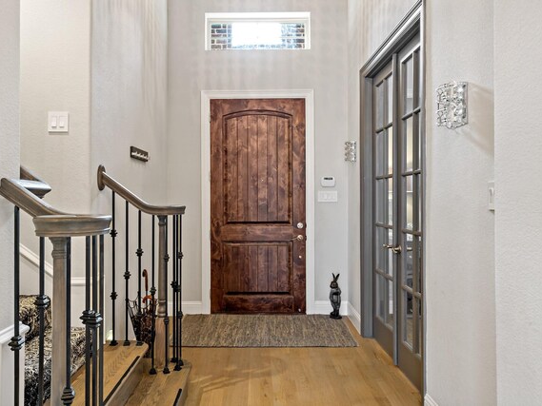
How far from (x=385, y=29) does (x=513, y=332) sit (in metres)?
2.48

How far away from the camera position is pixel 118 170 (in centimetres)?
307

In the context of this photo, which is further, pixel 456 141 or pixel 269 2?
pixel 269 2

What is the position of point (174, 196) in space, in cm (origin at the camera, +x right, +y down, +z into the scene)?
(-99, -7, 463)

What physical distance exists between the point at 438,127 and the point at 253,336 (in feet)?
7.84

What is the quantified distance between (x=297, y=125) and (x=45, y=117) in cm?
264

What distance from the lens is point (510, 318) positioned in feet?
4.73

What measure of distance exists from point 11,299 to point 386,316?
272 cm

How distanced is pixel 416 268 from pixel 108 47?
2.39 metres

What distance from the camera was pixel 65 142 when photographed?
2.55 m

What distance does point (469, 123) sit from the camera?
2.03 meters

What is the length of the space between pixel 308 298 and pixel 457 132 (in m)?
2.84

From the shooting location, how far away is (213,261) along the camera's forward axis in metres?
4.61

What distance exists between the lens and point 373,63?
3605 mm

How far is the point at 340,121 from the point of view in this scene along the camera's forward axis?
4628mm

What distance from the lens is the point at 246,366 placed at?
3.20m

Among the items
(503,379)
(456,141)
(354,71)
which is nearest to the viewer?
(503,379)

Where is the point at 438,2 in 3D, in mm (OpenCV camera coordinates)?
(850, -1020, 2320)

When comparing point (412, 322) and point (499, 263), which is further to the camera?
point (412, 322)

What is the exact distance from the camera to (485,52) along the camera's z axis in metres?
1.88

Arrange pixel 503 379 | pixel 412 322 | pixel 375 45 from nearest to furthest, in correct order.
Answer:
pixel 503 379, pixel 412 322, pixel 375 45

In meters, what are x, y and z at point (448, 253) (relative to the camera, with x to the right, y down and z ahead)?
(0.87, 0.25, 2.24)

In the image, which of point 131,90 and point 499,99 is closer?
point 499,99
